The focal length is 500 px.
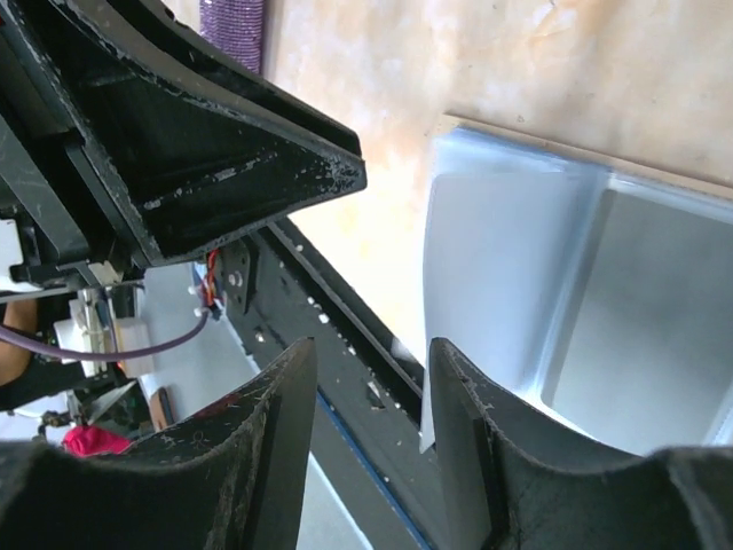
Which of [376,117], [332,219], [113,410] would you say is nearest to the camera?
[376,117]

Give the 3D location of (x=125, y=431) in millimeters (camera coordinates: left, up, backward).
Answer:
(1369, -889, -2844)

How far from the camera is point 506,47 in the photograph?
18.4 cm

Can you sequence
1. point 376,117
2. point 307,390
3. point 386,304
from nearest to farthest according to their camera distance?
point 307,390, point 376,117, point 386,304

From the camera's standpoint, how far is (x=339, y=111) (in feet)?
0.917

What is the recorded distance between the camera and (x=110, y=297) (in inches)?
32.92

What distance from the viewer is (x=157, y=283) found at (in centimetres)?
69.3

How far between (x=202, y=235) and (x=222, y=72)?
5.7 cm

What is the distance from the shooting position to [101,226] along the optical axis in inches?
6.32

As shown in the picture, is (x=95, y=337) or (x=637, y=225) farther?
(x=95, y=337)

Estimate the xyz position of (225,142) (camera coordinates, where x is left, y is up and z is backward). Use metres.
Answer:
(0.047, 0.044, -0.166)

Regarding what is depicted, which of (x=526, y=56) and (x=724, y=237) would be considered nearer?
(x=724, y=237)

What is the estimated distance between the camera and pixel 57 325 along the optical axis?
4.241 feet

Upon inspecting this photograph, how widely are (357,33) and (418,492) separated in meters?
0.252

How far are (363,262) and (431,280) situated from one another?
82 mm

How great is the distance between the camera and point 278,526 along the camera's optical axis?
91 millimetres

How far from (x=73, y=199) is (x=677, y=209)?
179 millimetres

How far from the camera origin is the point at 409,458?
0.283 metres

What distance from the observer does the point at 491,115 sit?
19.5cm

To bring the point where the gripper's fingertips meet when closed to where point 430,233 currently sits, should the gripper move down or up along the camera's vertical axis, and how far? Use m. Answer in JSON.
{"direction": "up", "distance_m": 0.039}

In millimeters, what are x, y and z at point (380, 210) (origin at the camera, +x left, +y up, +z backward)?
(-8, 35, -266)

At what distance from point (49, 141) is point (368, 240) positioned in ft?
0.543

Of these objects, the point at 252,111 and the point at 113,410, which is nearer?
the point at 252,111

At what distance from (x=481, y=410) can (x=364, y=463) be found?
0.253 m

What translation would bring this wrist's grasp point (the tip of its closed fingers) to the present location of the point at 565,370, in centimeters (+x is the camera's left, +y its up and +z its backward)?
(-7.1, -1.4, -3.0)

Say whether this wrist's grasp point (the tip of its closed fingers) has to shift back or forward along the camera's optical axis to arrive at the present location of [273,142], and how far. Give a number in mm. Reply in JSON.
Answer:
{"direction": "forward", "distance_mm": 21}

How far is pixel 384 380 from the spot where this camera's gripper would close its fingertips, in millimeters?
152
